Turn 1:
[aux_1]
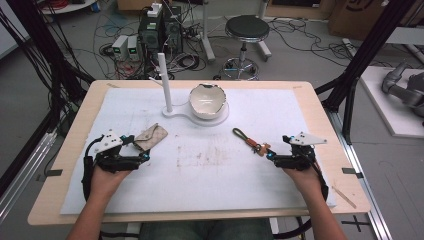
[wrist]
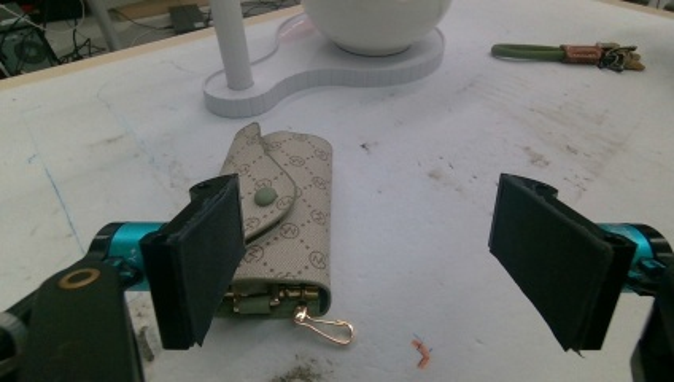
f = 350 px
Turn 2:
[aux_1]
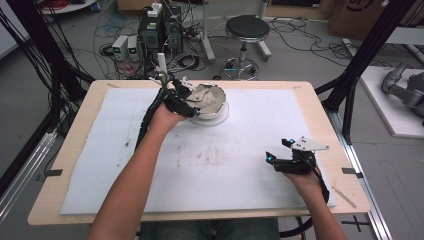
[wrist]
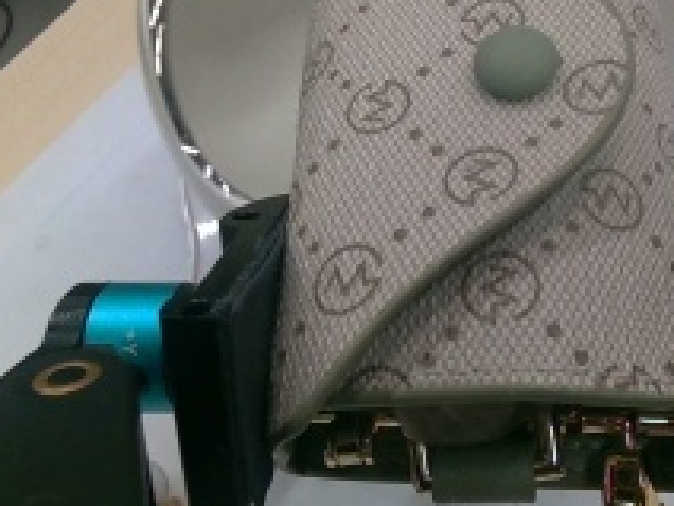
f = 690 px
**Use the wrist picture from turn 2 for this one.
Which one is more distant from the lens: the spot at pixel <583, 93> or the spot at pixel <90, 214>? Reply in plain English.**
The spot at pixel <90, 214> is the more distant one.

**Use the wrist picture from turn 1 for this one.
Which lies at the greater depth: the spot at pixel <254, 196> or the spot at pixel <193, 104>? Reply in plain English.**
The farther one is the spot at pixel <193, 104>.

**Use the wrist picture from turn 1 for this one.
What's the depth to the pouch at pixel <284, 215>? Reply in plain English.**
Around 15.1 cm.

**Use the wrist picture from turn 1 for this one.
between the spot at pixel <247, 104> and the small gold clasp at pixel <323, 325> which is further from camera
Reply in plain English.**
I think the spot at pixel <247, 104>.

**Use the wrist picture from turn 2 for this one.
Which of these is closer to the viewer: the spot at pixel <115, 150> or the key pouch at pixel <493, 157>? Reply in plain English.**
The nearer one is the key pouch at pixel <493, 157>.

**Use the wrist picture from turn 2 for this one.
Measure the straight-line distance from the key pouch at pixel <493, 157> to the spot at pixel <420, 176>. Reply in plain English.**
roughly 0.8 cm

